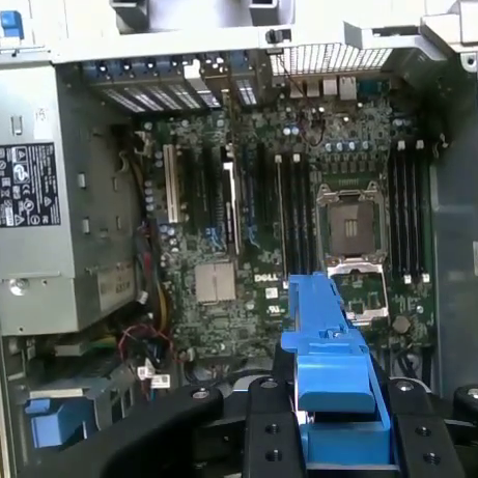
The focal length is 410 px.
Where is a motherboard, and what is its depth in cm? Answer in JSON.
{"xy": [303, 185], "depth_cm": 46.5}
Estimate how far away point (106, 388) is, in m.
0.364
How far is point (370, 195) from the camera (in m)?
0.465
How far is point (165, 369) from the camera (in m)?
0.445
